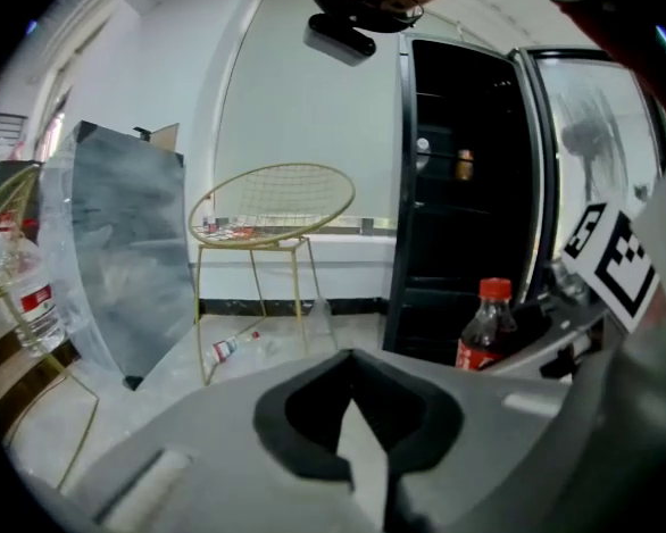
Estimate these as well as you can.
the point at (399, 336) camera depth	46 cm
the small plastic bottle near (234, 346) camera distance	55 cm
the pale glossy floor near (258, 352) distance to camera	53 cm
distance from the small plastic bottle near (234, 346) to the pale glossy floor near (258, 352)	10 cm
